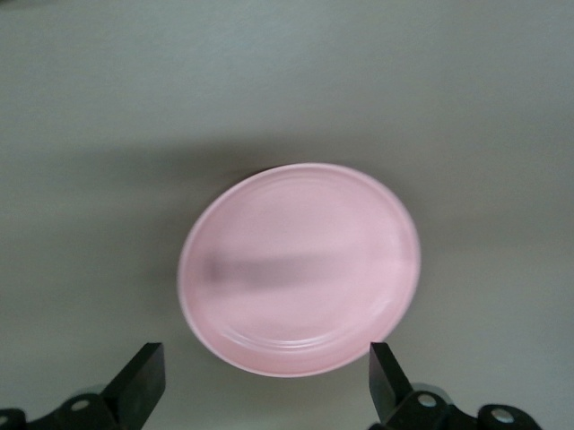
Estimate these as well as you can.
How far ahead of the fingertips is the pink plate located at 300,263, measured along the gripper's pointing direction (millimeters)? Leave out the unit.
141
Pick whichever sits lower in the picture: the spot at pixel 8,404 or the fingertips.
the spot at pixel 8,404
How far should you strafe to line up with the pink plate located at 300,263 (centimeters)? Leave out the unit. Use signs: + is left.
-1.9
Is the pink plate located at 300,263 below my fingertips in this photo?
no
